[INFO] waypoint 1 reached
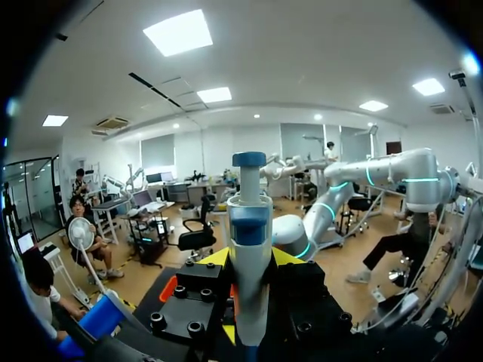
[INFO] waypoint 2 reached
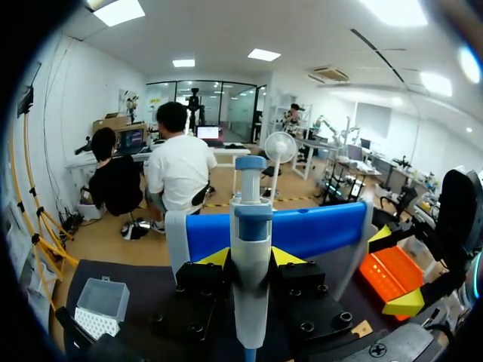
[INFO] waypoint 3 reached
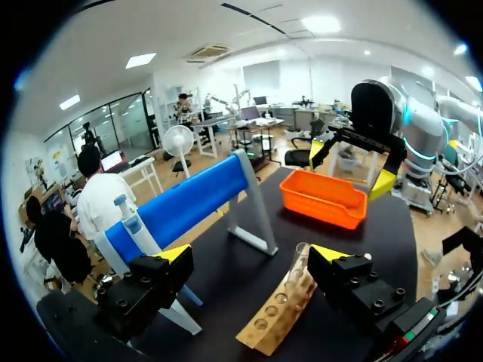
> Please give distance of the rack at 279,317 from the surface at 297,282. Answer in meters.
0.07 m.
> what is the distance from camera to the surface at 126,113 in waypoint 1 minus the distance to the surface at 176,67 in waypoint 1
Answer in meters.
0.91 m.
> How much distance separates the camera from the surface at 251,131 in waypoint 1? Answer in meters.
5.02 m.
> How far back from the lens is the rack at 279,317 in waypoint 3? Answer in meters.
0.20 m.
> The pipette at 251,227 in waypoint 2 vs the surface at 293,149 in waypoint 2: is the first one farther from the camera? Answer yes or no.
No.
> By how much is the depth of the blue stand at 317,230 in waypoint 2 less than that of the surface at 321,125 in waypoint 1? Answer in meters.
4.84 m.
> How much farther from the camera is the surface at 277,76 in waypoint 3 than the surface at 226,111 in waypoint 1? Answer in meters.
0.97 m.
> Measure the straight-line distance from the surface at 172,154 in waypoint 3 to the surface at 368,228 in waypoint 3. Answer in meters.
1.73 m.
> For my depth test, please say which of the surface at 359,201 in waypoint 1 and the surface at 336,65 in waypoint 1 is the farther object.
The surface at 359,201 in waypoint 1.
